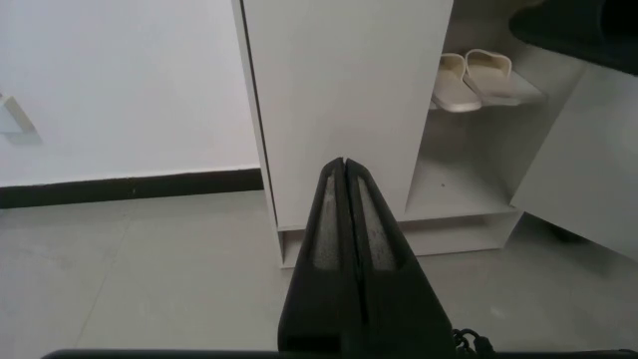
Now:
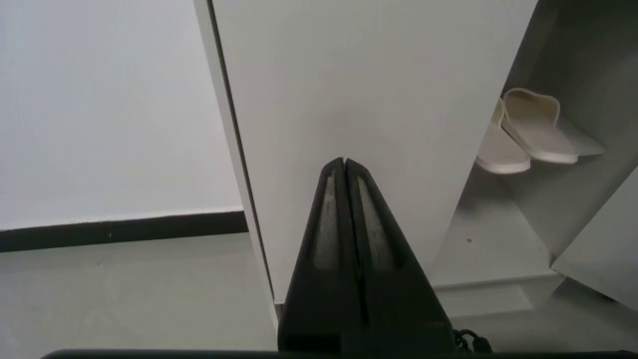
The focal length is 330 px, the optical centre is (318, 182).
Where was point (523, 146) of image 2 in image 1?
[478, 93]
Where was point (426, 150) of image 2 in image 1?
[394, 83]
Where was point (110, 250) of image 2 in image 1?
[133, 205]
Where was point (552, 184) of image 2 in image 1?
[511, 134]
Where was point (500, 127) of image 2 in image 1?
[462, 80]
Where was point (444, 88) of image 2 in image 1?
[404, 31]
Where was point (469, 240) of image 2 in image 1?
[443, 184]
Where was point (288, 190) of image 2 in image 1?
[292, 115]
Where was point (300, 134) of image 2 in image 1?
[301, 66]
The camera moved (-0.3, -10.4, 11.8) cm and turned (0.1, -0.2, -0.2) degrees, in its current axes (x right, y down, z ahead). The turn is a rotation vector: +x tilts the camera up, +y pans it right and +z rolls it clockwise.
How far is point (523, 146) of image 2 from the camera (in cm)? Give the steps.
In image 1: (478, 93)
Lens distortion: small
With the camera's turn undone = (478, 93) rotated by (-0.1, 0.2, 0.2) degrees = (480, 94)
Parallax in y = 94 - 146 = -52 px
Pixels from centre = 94 - 182 = -88 px
Depth = (focal length × move down - pixels from centre × move ahead) / parallax = (330 × (-10.4) - (-88) × 11.8) / (-52) = (-3432 - (-1038.4)) / (-52) = -2393.6 / (-52) = 46.0 cm
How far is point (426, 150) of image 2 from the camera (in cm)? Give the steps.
In image 1: (394, 83)
Lens distortion: small
With the camera's turn undone = (394, 83) rotated by (-0.1, 0.2, 0.2) degrees = (396, 84)
Parallax in y = 84 - 150 = -66 px
Pixels from centre = 84 - 182 = -98 px
Depth = (focal length × move down - pixels from centre × move ahead) / parallax = (330 × (-10.4) - (-98) × 11.8) / (-66) = (-3432 - (-1156.4)) / (-66) = -2275.6 / (-66) = 34.5 cm
